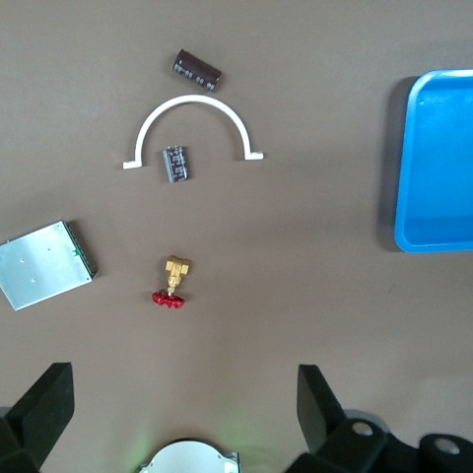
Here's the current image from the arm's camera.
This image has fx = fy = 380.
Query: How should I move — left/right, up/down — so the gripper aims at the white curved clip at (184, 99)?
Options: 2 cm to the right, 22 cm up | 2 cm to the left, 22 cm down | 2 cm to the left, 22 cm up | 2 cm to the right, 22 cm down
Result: 2 cm to the left, 22 cm up
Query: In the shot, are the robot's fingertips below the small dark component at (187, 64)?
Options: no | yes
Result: yes
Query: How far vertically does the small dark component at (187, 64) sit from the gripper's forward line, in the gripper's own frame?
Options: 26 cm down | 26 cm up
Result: 26 cm up
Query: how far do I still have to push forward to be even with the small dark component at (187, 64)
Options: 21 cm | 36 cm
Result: 36 cm
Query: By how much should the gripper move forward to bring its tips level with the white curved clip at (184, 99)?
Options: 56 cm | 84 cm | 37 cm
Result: 37 cm
